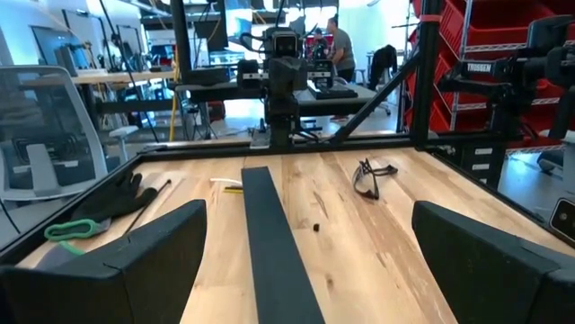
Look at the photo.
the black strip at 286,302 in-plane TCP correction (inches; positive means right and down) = -0.5, +5.3
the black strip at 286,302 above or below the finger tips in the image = below
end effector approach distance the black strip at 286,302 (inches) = 3.6
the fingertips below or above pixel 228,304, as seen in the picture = above
